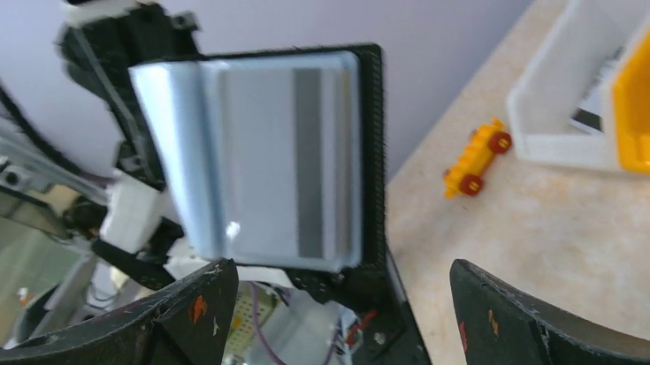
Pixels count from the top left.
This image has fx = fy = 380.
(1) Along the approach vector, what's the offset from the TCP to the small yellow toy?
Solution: 29.8 centimetres
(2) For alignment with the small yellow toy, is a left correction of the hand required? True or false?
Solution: False
